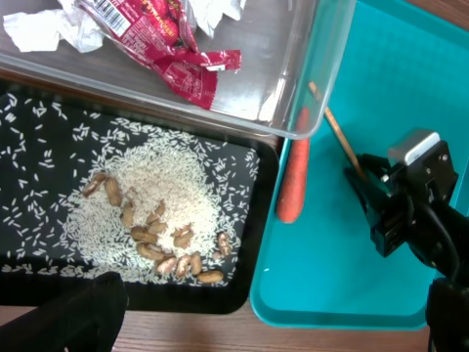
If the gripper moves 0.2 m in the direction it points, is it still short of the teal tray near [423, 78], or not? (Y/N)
Y.

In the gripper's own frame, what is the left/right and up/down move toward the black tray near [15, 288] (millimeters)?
Left: 247 mm and down: 153 mm.

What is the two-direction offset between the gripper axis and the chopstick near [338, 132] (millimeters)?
Right: 72 mm and down: 47 mm.

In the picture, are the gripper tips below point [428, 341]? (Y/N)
N.

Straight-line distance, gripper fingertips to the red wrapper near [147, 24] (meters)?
Around 0.261 m.

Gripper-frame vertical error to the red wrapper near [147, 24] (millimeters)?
Up: 70 mm.

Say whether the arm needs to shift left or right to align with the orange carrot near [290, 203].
Right.

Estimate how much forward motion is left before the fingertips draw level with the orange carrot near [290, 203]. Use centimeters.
Around 23.2 cm.

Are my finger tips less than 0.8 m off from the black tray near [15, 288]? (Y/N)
Y.

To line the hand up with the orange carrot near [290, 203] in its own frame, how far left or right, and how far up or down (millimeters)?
Right: 15 mm and down: 109 mm.

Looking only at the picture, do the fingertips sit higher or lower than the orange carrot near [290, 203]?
Lower.

